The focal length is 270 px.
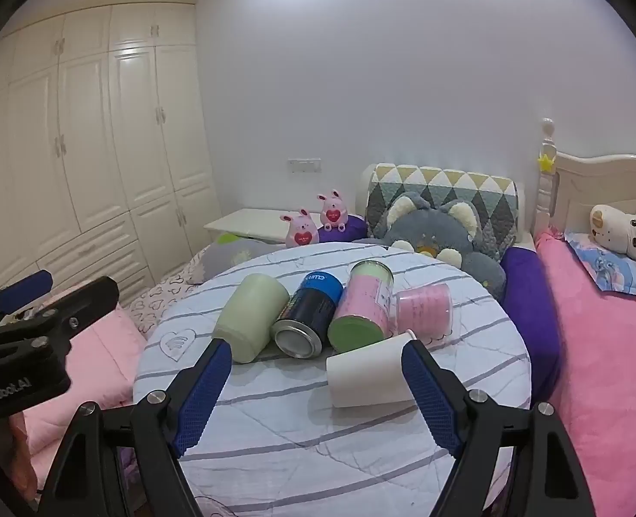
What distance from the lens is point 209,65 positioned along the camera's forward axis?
1543 mm

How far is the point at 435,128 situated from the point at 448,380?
123.0cm

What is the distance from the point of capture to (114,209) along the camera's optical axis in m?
1.402

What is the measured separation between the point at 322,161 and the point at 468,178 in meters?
0.806

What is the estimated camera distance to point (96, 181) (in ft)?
4.076

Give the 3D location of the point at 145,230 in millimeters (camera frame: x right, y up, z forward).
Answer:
(-1245, 220, 1636)

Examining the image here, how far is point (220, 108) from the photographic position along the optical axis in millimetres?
1683

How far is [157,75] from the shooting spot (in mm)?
1363

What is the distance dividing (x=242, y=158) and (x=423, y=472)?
1958 millimetres

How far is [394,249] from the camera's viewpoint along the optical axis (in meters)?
0.547

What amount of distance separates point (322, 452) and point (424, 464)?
93mm

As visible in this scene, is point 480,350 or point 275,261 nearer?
point 480,350

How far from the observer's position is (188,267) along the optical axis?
1539 mm

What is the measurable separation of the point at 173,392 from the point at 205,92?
2283 mm

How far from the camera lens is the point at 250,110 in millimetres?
1550

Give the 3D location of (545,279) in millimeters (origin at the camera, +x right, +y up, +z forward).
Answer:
(713, -53, 608)

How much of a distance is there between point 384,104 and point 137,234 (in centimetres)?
176.1

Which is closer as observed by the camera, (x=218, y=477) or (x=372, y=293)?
(x=218, y=477)

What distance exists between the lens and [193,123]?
1.762 meters

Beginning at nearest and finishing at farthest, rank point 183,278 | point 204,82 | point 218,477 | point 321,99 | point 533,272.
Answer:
point 218,477, point 533,272, point 321,99, point 183,278, point 204,82

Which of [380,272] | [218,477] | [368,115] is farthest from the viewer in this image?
[368,115]

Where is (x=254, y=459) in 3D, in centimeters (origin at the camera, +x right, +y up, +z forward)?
(-5.8, -18.3, 18.8)
